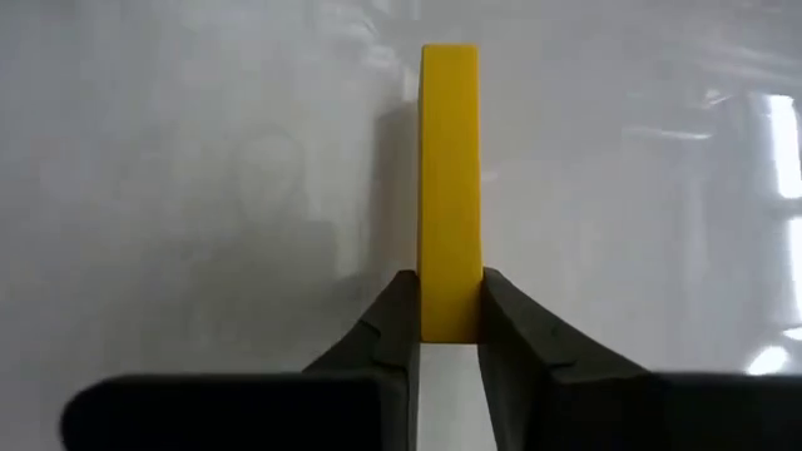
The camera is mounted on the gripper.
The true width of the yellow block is 15 millimetres.
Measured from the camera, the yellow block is 100 millimetres away.
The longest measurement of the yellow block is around 77 millimetres.
